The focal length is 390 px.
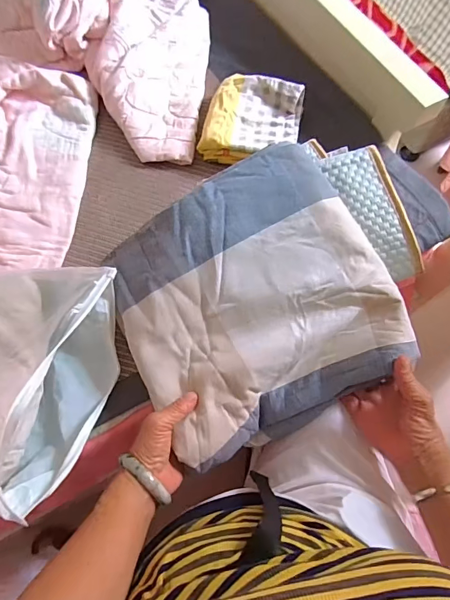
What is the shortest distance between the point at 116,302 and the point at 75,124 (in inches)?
13.40

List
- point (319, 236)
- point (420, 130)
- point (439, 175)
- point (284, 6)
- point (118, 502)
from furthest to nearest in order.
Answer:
point (439, 175), point (420, 130), point (284, 6), point (319, 236), point (118, 502)

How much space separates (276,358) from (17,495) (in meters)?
0.300

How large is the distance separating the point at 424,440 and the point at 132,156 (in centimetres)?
56.8

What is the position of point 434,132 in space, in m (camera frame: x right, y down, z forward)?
(0.610, -0.487, 1.151)

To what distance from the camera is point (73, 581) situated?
310mm

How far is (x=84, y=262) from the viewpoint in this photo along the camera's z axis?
0.590m

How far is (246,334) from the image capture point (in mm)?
480

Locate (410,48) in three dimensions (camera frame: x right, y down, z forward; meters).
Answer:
(0.487, -0.661, 1.038)

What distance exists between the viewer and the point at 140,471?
16.10 inches

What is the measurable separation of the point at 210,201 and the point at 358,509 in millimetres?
384

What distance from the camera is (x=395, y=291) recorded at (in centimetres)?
47.4

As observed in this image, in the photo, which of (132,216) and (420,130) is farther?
(420,130)

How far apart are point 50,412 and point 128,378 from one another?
10.3 cm

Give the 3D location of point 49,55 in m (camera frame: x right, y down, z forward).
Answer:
(-0.309, -0.431, 0.696)

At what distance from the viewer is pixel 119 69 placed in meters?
0.635

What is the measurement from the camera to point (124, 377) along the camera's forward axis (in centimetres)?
51.7

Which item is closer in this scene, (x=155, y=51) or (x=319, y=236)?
(x=319, y=236)

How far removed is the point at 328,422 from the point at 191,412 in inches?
6.95

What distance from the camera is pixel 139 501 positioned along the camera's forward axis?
0.396 meters

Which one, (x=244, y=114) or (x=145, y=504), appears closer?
(x=145, y=504)

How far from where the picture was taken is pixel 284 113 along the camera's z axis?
0.645 m

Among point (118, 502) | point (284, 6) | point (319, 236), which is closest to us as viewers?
point (118, 502)
